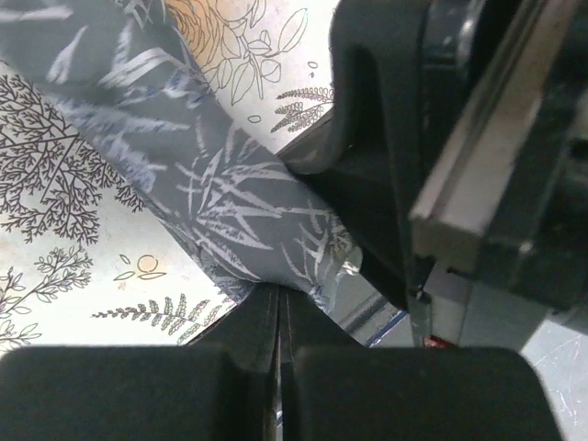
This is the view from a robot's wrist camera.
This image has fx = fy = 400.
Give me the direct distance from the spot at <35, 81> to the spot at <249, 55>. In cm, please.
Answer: 7.7 cm
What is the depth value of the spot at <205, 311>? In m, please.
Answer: 0.167 m
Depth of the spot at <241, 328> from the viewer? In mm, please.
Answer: 87 mm
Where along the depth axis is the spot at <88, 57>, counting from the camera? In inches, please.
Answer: 4.2 in
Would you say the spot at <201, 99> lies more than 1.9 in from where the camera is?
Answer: yes
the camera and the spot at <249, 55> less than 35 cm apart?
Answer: yes
